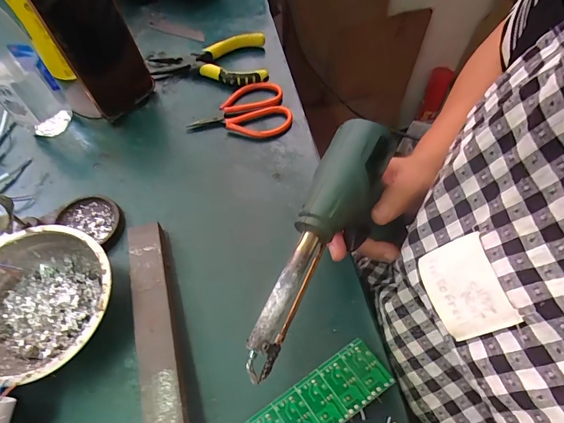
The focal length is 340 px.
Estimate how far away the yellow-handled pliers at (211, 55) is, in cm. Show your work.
Edge pixels: (147, 64), (265, 43)
Physical size parallel to the image plane ≈ 14.9 cm
Size in the image = √((265 - 147)² + (64 - 43)²) = 120 px
Distance from the camera = focal length × physical size / size in the image = 340 × 14.9 / 120 = 42.2 cm
